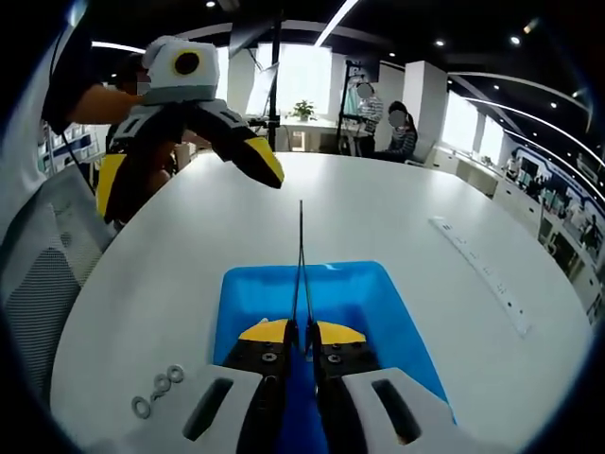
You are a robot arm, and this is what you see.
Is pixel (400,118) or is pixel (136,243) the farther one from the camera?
pixel (400,118)
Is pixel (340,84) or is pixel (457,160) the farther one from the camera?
pixel (340,84)
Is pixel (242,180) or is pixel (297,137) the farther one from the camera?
pixel (297,137)
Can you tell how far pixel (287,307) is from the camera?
roughly 0.16 m
